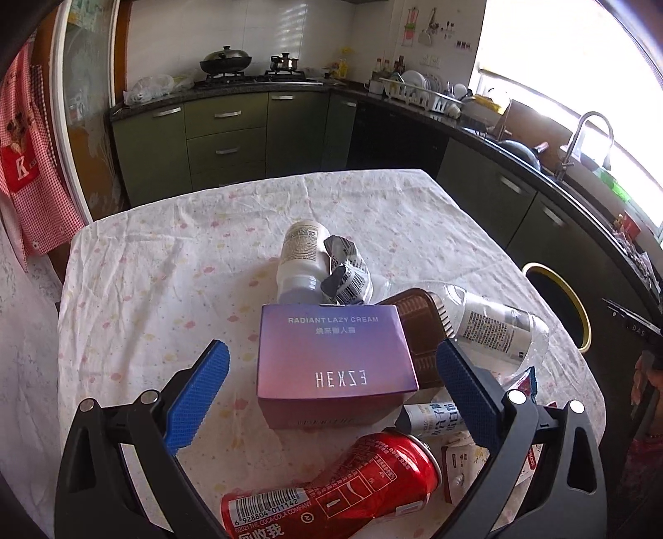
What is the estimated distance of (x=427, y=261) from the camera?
0.302m

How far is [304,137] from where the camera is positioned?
1444mm

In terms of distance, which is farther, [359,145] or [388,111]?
[359,145]

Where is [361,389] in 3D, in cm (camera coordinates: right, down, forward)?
(1.5, 5.4, 10.9)

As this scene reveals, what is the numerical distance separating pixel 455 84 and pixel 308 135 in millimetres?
971

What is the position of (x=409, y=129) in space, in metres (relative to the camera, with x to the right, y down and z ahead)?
(0.356, -0.636, 0.962)

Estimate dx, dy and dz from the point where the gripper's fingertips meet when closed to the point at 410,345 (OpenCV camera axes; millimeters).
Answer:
(55, 14, 29)

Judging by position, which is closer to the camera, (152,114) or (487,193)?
(487,193)

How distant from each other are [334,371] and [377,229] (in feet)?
0.825

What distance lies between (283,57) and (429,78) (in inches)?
37.52

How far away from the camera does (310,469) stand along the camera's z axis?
135 mm

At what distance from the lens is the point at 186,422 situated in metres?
0.065

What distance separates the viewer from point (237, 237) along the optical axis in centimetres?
28.7

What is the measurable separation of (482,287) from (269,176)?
1.511 metres

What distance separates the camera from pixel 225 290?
9.12 inches

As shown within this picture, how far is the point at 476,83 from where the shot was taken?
1.017 meters

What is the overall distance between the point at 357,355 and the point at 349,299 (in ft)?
0.230

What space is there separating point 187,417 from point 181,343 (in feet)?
0.466

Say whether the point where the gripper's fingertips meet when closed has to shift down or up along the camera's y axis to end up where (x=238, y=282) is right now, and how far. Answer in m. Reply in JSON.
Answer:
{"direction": "up", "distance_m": 0.026}

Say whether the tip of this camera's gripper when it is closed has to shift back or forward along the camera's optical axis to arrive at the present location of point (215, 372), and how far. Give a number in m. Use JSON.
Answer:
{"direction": "back", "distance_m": 0.036}

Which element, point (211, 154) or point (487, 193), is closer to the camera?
point (487, 193)

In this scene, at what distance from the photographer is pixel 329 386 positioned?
0.358 ft

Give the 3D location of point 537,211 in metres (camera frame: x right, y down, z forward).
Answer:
(0.690, -0.205, 0.616)

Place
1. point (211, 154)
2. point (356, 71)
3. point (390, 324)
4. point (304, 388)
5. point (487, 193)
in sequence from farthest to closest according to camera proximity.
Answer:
point (356, 71) > point (211, 154) > point (487, 193) > point (390, 324) > point (304, 388)

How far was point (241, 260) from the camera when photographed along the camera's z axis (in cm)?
26.2

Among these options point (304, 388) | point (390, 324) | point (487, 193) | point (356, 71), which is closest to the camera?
point (304, 388)

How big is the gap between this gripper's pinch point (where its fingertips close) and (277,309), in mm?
32
